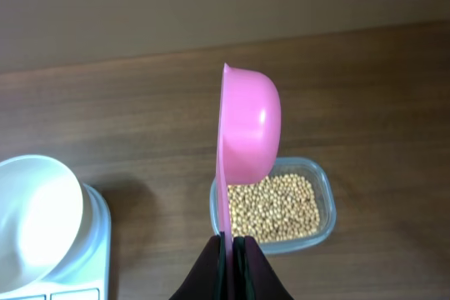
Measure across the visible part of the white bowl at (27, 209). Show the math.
Physical size ≈ 16.3 cm
Opposite edges: (27, 155), (27, 283)
Size in the image = 283 − 155 = 128 px
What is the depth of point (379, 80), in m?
0.510
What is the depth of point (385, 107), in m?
0.485
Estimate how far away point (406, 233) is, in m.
0.398
